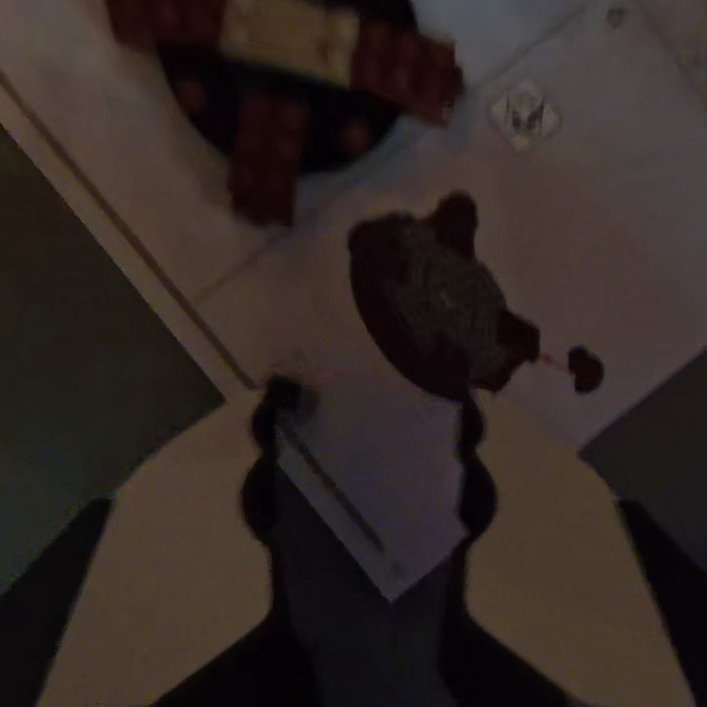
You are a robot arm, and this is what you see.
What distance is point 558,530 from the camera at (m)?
Roughly 0.081 m from the viewpoint.
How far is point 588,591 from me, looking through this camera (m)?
Maybe 0.070 m.
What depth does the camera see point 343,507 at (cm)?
Looks like 14.6 cm.
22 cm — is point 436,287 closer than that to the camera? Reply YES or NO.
YES
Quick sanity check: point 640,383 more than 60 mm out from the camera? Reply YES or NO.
YES
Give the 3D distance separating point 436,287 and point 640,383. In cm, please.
Close to 6.5 cm.
